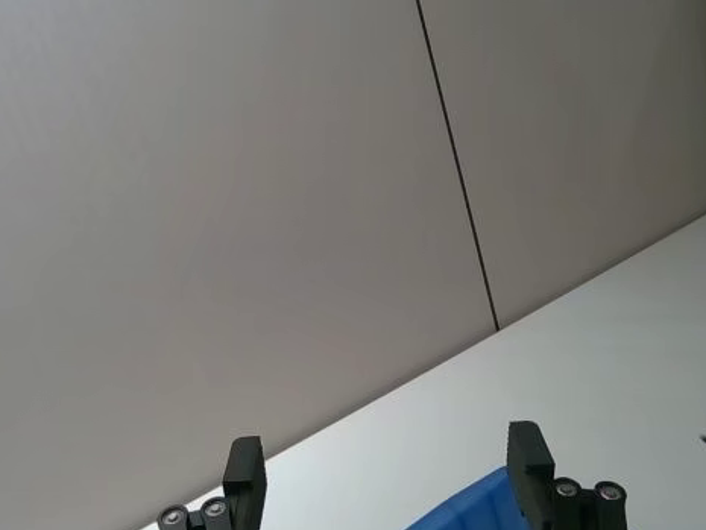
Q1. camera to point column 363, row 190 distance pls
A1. Roughly 57.5 centimeters.

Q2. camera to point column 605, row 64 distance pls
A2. Roughly 68.6 centimeters.

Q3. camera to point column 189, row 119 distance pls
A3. Roughly 49.0 centimeters.

